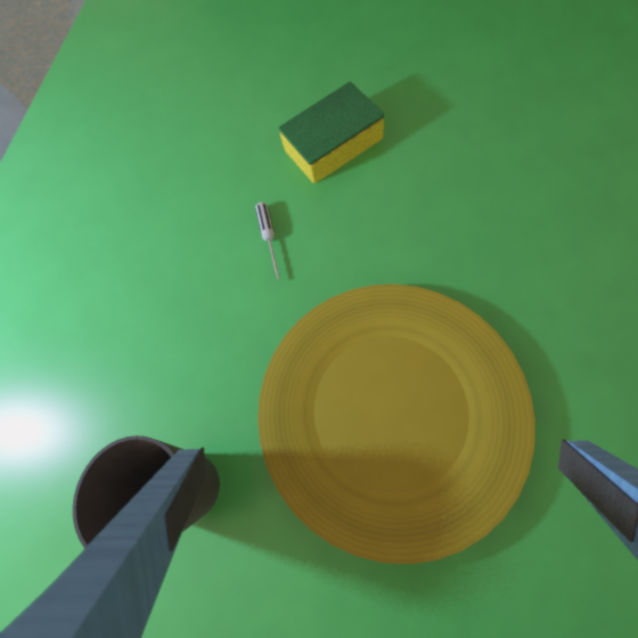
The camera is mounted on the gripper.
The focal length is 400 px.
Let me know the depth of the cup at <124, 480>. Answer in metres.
0.356 m
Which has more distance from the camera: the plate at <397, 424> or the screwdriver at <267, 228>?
the screwdriver
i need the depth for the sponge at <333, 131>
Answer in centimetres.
47.4 cm
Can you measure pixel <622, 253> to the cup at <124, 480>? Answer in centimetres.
54.4 cm
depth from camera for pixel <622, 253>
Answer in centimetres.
42.1 cm
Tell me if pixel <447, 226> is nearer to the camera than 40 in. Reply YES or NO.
YES
